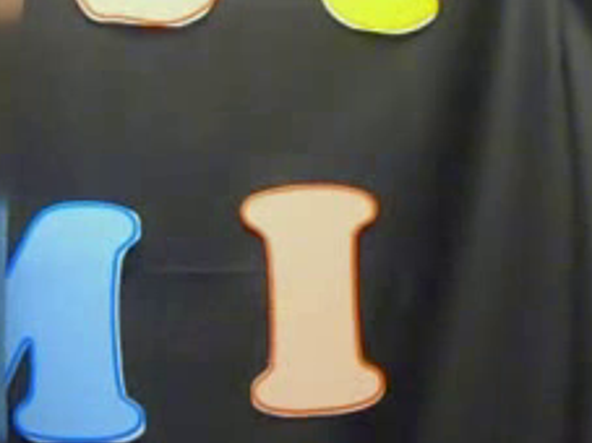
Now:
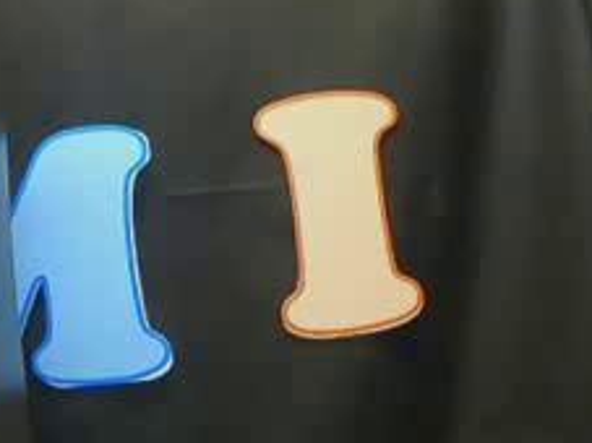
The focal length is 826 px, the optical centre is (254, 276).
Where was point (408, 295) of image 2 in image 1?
[371, 382]
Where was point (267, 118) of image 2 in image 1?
[253, 206]
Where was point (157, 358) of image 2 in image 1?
[131, 423]
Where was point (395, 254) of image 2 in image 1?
[362, 342]
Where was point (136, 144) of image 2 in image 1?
[128, 222]
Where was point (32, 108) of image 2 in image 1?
[33, 179]
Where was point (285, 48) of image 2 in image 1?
[278, 137]
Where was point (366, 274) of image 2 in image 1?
[333, 360]
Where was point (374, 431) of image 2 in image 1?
out of view
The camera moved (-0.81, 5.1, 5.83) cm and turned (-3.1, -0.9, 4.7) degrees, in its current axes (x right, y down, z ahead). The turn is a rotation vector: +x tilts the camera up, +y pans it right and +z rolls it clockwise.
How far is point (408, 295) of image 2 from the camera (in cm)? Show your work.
Same point in image 1: (371, 382)
Lens distortion: too large to triangulate
Depth by eye ≈ 90.8 cm
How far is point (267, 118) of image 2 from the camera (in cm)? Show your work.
Same point in image 1: (253, 206)
Lens distortion: too large to triangulate
Depth by eye ≈ 90.1 cm
